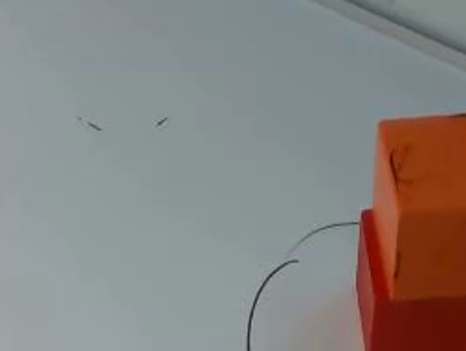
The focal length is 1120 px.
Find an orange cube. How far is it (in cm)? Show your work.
Location: (452, 193)
Edges: (446, 117), (459, 294)
Size in pixels = sqrt((459 - 446)**2 + (294 - 117)**2) = 177 px
True size ~ 7.0 cm
Distance = focal length * true size / size in pixels = 1120 * 7.0 / 177 = 44.3 cm
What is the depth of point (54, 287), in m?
0.532
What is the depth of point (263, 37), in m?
0.651
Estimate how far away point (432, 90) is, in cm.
61.2
